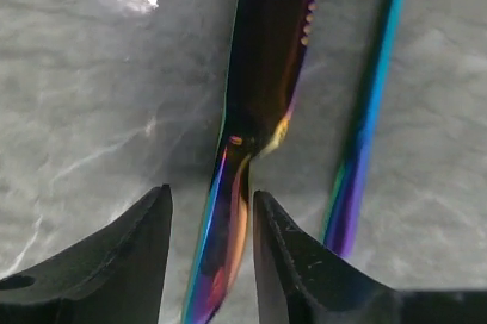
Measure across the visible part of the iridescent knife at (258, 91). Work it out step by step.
Real size ≈ 1.9 cm
Edges: (227, 86), (293, 97)
Apparent size = √((293 - 227)² + (97 - 86)²) = 67 px
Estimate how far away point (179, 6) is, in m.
0.121
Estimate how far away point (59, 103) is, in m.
0.140
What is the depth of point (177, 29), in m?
0.125
